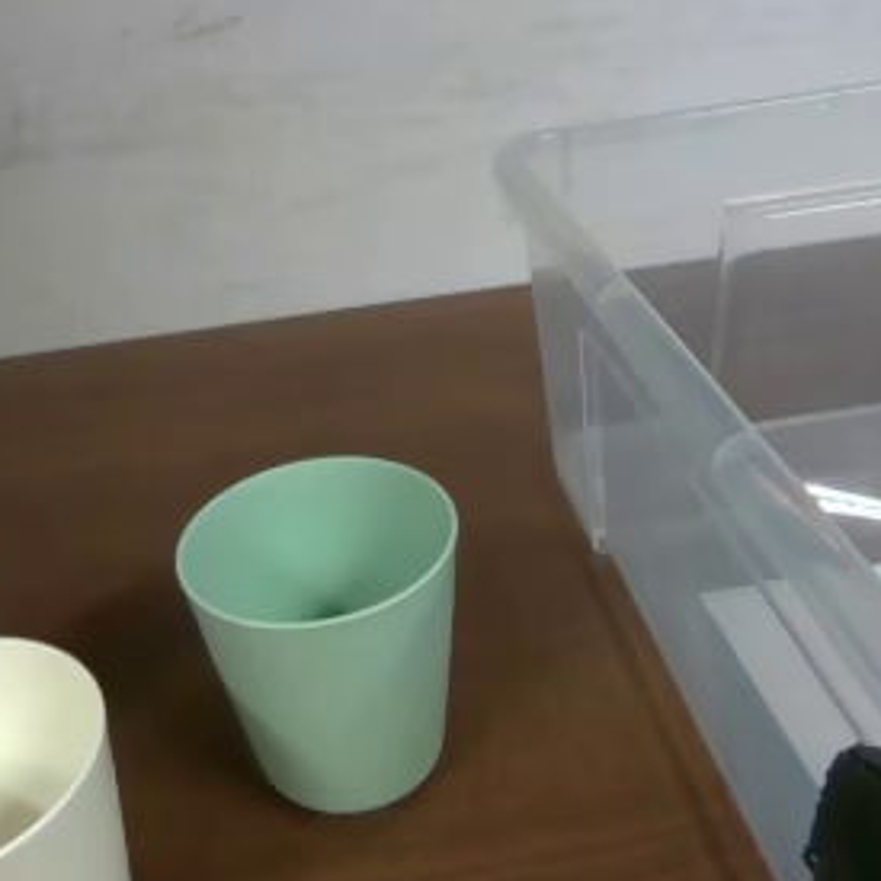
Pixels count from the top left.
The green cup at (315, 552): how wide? About 6.4cm
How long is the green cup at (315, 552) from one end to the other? About 10.1cm
